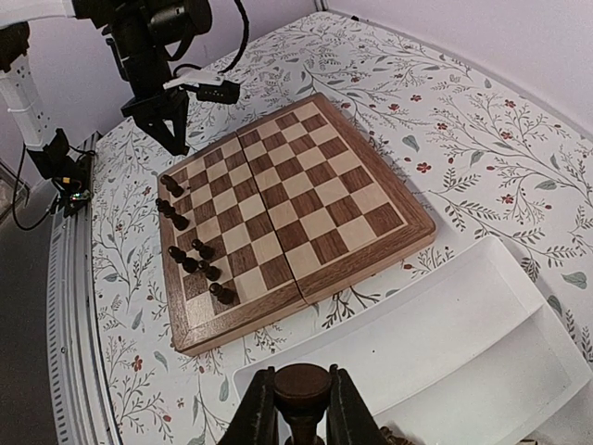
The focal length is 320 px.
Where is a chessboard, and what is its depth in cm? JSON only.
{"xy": [303, 213], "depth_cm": 33.4}
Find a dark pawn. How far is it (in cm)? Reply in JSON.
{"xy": [207, 252], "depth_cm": 33.4}
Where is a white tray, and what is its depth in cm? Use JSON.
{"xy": [464, 359], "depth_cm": 22.7}
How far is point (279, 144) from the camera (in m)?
0.409
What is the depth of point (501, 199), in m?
0.298
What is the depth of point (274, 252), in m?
0.317
